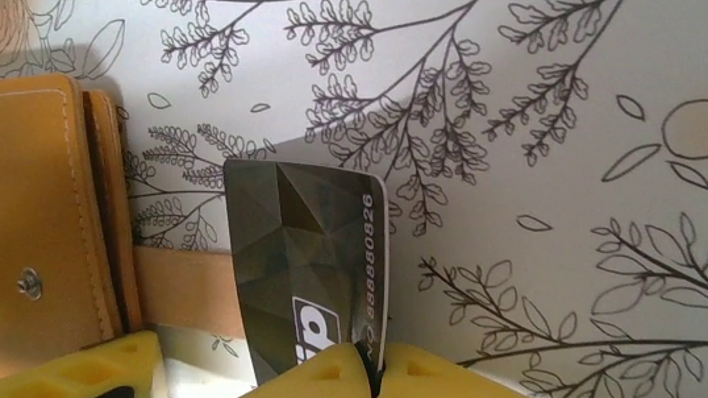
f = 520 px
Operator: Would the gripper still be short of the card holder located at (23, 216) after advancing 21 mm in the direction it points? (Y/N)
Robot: Y
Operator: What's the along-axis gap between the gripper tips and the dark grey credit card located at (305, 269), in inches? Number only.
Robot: 0.5
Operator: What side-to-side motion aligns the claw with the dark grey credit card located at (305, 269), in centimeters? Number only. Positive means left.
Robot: 1.3
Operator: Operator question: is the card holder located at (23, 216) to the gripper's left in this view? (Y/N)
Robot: Y
